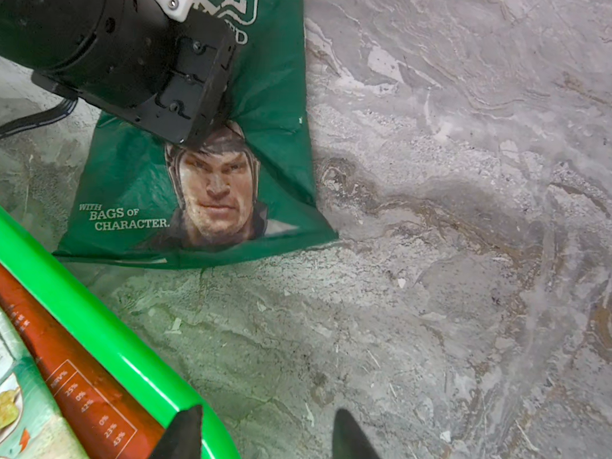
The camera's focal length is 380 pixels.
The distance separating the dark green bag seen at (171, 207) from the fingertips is 19 centimetres.
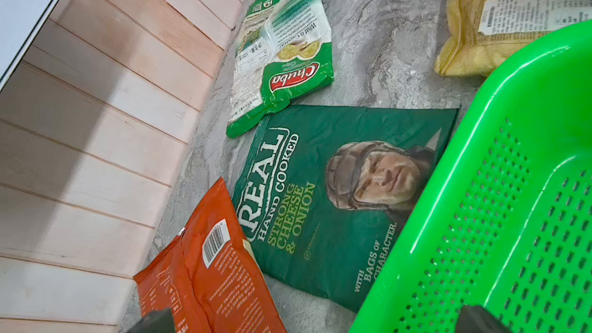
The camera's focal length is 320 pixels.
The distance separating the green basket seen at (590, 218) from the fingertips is 22 centimetres.
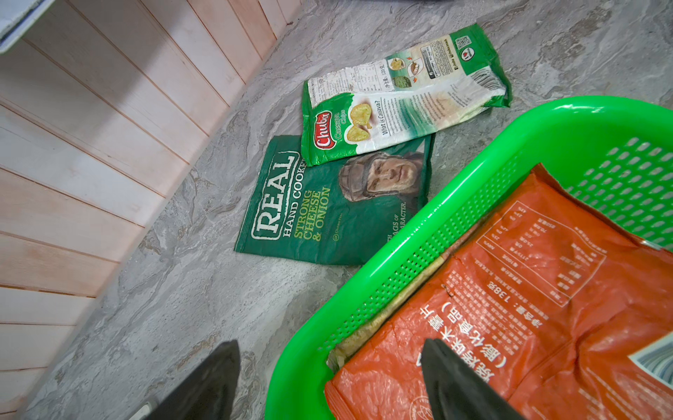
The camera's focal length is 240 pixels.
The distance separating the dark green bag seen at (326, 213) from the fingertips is 23 centimetres.
